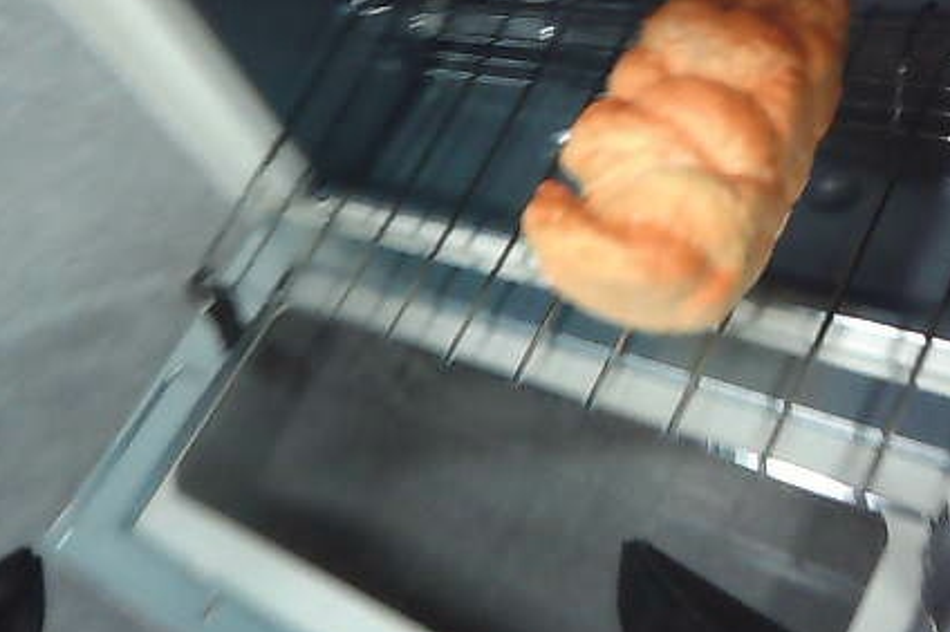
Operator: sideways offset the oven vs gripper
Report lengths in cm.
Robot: 1.6 to the right
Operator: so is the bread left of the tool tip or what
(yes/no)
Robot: no
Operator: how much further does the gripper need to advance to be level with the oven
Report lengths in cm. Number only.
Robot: 22.6
